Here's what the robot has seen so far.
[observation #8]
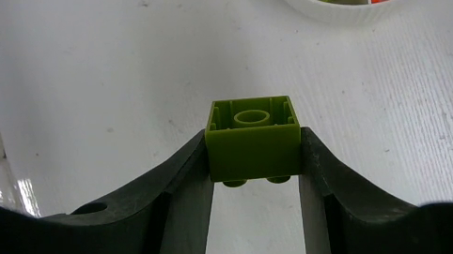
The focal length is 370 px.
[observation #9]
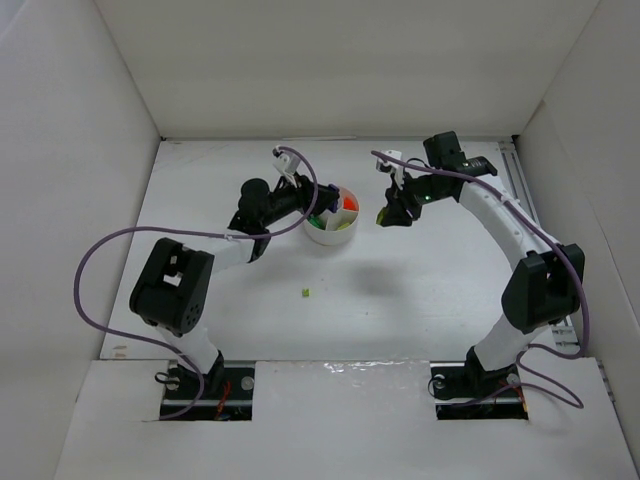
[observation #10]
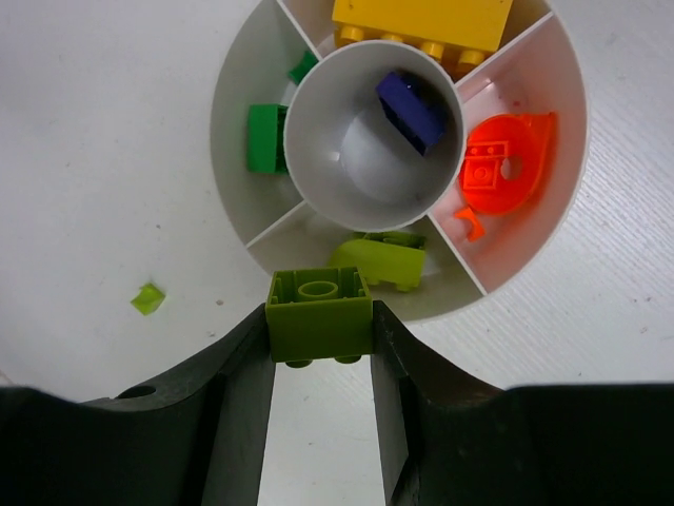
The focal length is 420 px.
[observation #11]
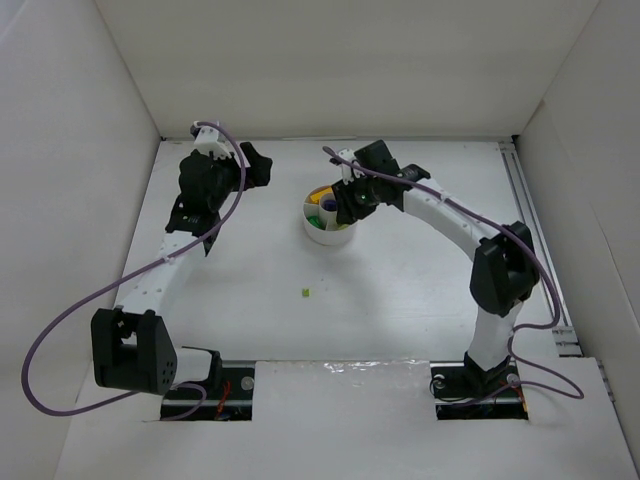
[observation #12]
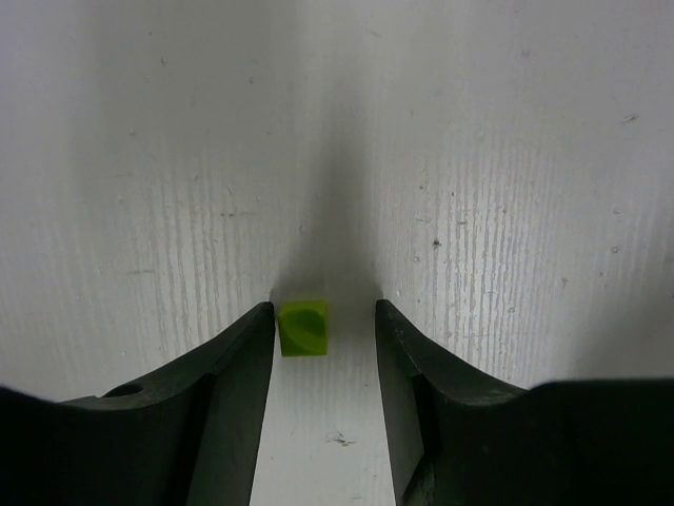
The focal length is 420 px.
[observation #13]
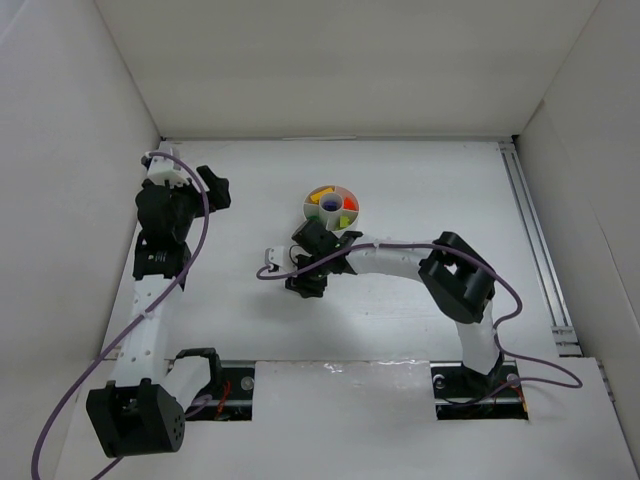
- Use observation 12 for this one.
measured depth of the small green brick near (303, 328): 14.7cm
